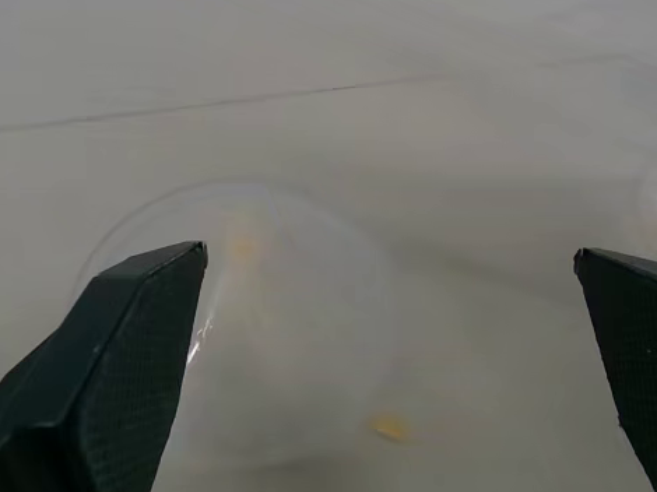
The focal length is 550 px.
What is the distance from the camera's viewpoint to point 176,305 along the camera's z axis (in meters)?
0.088

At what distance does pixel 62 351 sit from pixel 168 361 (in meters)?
0.020

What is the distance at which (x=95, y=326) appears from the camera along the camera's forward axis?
67mm

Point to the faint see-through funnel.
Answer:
[263,331]

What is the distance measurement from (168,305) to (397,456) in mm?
72

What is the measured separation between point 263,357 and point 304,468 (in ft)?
0.122

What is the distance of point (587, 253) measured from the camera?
0.317 ft

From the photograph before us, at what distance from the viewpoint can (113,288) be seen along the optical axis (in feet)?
0.240

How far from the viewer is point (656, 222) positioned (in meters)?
0.204

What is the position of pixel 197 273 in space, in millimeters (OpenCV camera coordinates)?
(-23, 5, 100)

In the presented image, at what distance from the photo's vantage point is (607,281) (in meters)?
0.089

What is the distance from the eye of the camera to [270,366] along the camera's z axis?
0.150 meters

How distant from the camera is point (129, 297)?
71 mm

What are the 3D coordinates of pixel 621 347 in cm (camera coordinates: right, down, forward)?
(4.6, 1.6, 8.4)

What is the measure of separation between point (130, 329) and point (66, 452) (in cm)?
1.6
